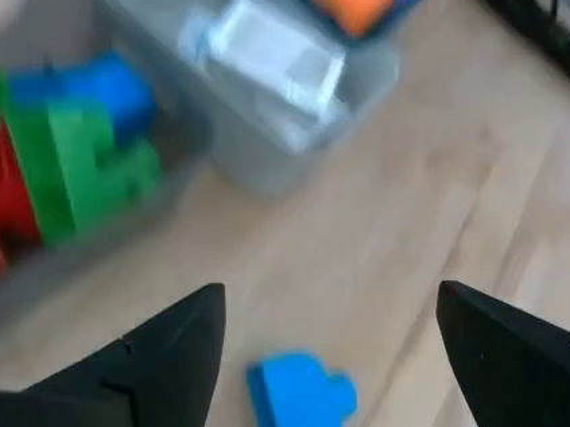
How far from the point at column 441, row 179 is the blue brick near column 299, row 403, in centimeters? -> 25.6 centimeters
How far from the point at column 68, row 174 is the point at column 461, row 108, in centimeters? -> 40.0 centimeters
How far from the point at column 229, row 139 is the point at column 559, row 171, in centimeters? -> 40.0 centimeters
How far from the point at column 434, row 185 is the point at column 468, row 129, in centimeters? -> 9.6 centimeters
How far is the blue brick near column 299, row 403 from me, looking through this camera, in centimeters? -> 24.5 centimeters
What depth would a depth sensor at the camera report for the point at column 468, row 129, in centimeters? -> 45.5 centimeters
